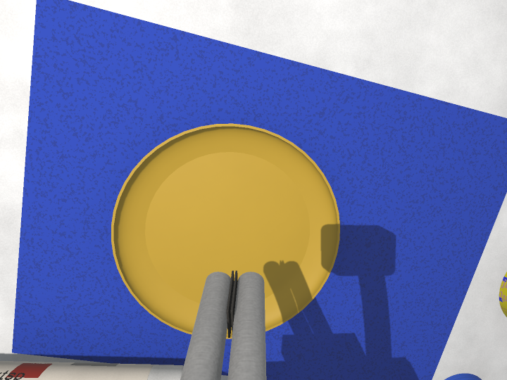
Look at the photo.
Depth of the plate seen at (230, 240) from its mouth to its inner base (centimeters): 1.0
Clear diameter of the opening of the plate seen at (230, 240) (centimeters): 14.3
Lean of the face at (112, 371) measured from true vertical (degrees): 13
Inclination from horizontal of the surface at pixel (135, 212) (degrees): 20
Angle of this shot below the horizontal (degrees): 77
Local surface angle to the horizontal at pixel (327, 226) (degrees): 29
